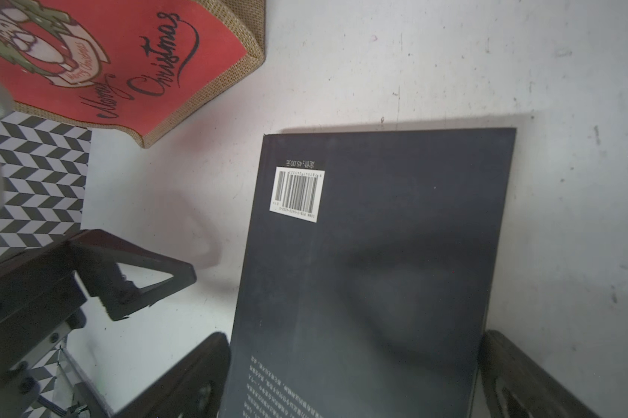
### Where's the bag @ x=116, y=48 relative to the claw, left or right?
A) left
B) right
A

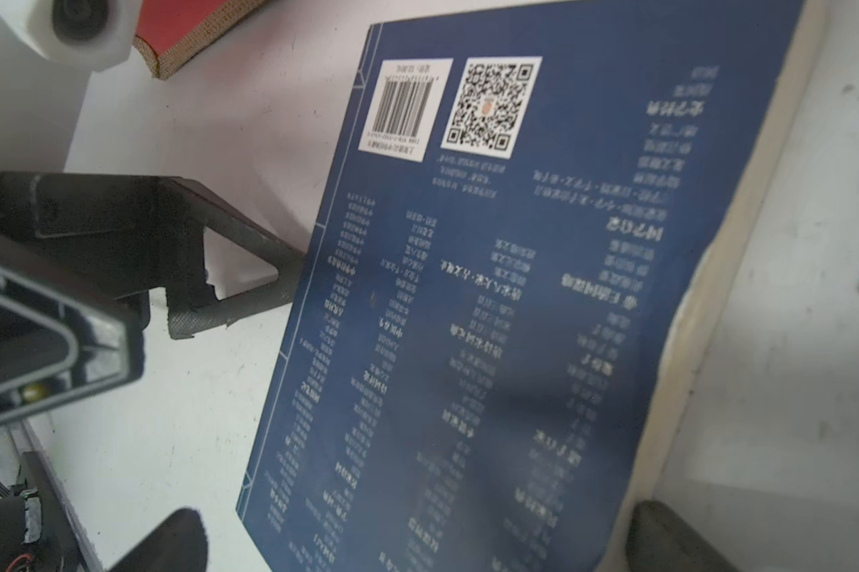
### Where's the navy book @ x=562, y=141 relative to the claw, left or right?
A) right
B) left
A

